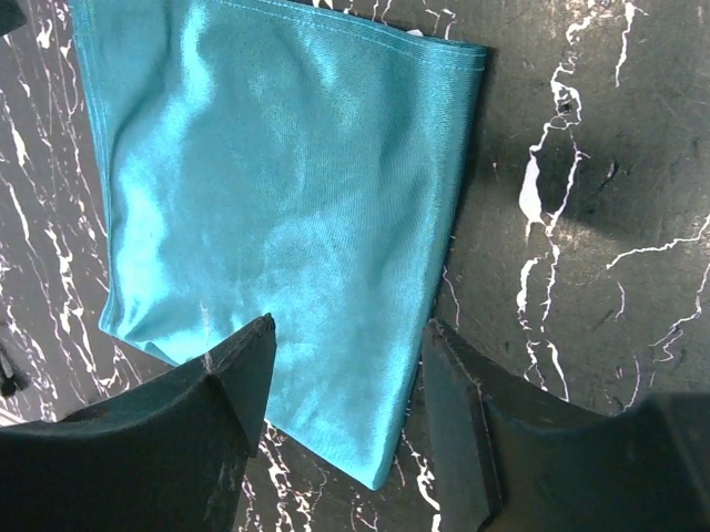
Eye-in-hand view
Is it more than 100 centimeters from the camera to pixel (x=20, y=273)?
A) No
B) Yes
A)
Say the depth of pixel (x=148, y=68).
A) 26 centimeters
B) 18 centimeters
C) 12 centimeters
A)
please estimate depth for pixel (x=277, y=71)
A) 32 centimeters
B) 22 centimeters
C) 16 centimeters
B)
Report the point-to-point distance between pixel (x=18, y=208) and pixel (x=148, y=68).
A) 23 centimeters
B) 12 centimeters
A)
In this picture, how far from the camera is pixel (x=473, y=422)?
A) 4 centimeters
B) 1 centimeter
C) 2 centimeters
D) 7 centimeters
D)
